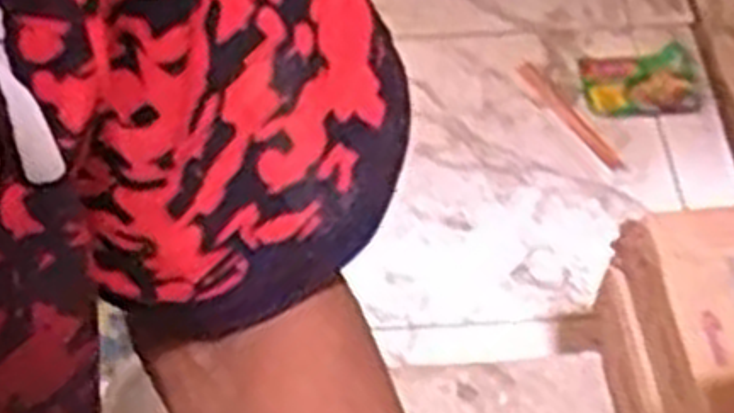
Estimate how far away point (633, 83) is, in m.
1.778
